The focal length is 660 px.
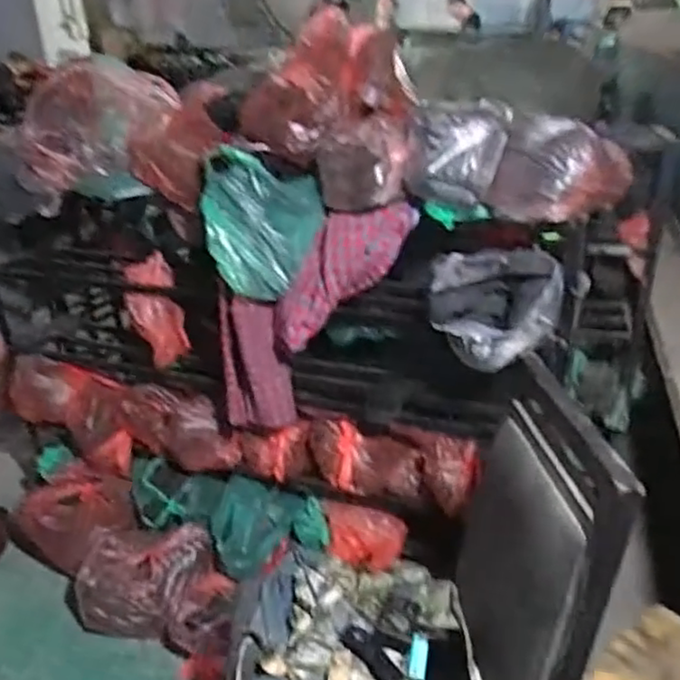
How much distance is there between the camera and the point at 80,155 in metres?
1.432

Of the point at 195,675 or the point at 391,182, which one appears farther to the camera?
the point at 195,675

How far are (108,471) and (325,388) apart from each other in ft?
2.329

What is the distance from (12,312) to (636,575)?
6.560 feet

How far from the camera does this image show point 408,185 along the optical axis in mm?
1208

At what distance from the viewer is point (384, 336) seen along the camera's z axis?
1.774m

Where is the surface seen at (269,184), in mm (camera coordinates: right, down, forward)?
(-133, -296, 1254)

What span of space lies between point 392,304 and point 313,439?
412mm

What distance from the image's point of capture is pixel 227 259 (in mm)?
1353

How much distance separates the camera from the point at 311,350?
1.894 metres

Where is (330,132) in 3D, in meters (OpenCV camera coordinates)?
(-0.019, -0.393, 1.260)

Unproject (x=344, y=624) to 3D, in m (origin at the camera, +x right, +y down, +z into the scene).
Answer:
(0.006, 0.474, 1.097)

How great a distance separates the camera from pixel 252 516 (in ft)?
5.669

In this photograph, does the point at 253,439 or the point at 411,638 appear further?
the point at 253,439

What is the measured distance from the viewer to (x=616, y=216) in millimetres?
1891

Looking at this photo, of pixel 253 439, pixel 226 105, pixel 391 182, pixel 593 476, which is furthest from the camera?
pixel 253 439

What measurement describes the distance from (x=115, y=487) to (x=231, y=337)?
2.353ft

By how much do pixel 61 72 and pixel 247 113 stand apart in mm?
575

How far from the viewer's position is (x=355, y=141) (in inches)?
47.58

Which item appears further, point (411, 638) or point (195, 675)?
point (195, 675)

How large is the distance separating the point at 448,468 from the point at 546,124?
73.3cm

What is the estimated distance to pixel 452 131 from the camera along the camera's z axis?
3.813 feet

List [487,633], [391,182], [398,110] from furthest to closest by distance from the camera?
[398,110] → [391,182] → [487,633]
